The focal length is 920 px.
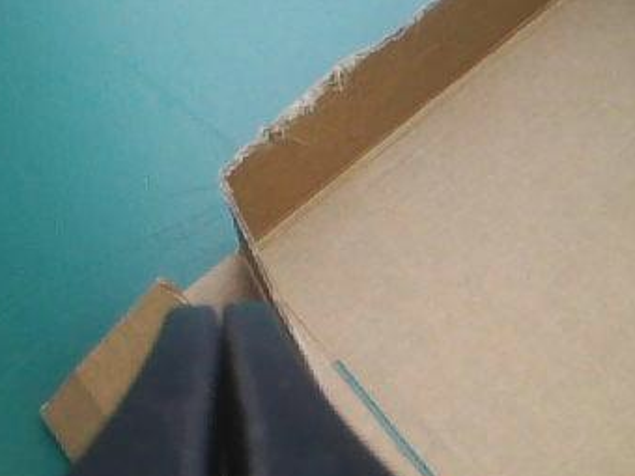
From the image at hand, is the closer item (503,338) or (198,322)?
(198,322)

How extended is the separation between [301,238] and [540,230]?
0.294ft

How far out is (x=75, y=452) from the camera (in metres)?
0.342

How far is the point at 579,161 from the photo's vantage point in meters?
0.370

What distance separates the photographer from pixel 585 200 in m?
0.367

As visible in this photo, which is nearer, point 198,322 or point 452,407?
point 198,322

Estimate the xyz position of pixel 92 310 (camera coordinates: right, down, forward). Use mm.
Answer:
(-87, 29, 358)

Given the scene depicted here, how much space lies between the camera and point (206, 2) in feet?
1.276

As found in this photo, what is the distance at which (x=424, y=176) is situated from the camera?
368 millimetres

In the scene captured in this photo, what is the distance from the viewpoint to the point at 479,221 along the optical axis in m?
0.364

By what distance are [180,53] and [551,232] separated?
0.541 ft

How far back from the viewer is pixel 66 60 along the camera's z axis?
37.7 centimetres

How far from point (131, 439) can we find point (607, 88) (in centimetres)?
32.8

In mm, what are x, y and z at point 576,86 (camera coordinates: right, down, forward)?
(101, -60, 376)

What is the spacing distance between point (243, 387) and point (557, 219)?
288 millimetres

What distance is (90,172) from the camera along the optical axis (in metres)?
0.370

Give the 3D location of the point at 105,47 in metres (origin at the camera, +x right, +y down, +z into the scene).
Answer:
(-0.090, -0.081, 0.381)

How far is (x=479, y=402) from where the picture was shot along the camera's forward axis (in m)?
0.350

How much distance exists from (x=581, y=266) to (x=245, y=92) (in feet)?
0.480

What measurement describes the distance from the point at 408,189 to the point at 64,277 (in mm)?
139
